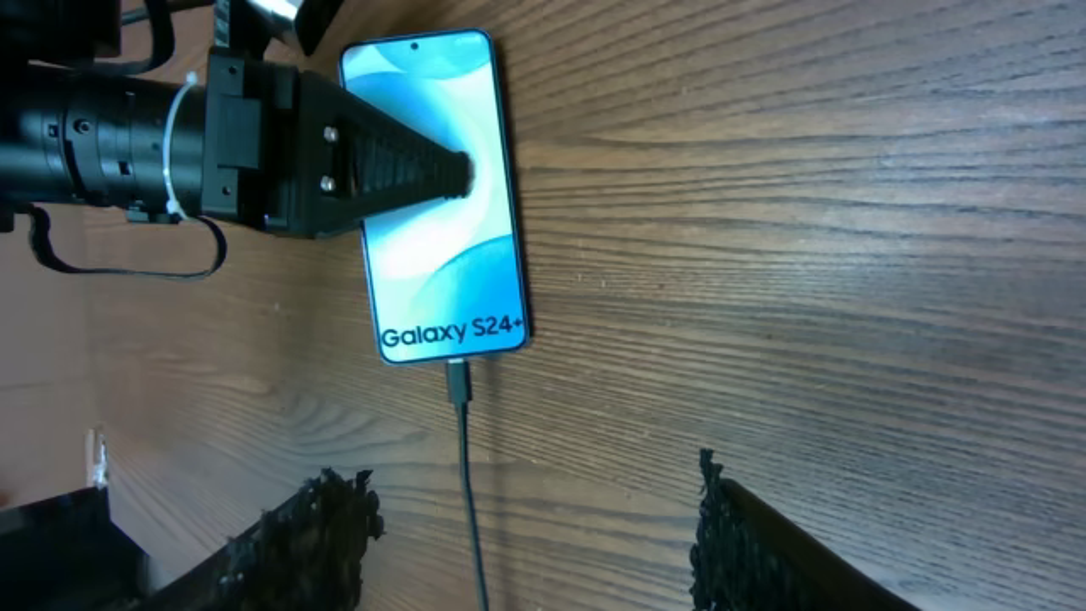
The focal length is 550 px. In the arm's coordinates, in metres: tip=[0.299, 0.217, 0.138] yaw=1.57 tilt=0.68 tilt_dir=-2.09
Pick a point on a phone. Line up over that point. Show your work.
Phone: at (443, 243)
Where the gripper would land: (759, 359)
Gap right in the picture ≈ -0.144 m
Gap up in the picture ≈ 0.044 m
Picture right, in the arm's axes = (cos(yaw), sin(yaw)) = (cos(1.57), sin(1.57)) = (0.001, 1.000)
Picture up, in the arm's axes = (-sin(yaw), cos(yaw)) = (-1.000, 0.001)
Move = gap right * picture right + gap up * picture up = -0.144 * (0.001, 1.000) + 0.044 * (-1.000, 0.001) = (-0.044, -0.144) m
Goal = tip + move = (0.299, 0.217) + (-0.044, -0.144) = (0.255, 0.073) m
Distance to move = sqrt((-0.044)^2 + (-0.144)^2) = 0.151 m
Lined up before the move (within 0.02 m)? 0.151 >= 0.02, so no
